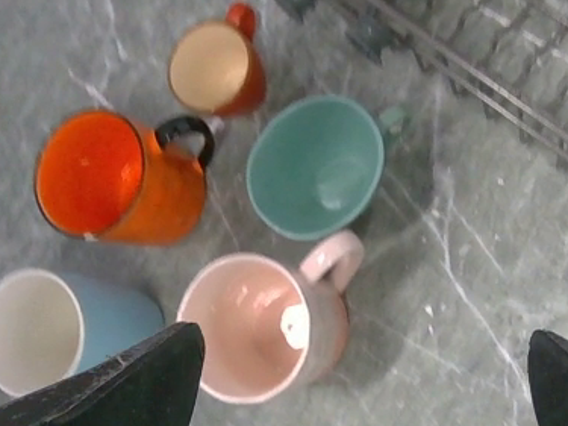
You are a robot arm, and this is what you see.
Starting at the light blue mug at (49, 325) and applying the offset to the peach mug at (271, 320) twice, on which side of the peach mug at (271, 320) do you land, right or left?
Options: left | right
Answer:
right
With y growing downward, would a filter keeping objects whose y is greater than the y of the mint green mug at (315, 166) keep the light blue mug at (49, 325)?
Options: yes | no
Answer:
yes
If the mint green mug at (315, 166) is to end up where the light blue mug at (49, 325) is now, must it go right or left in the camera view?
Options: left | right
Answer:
left
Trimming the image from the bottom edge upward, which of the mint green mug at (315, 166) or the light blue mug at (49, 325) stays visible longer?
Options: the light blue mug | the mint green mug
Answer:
the mint green mug
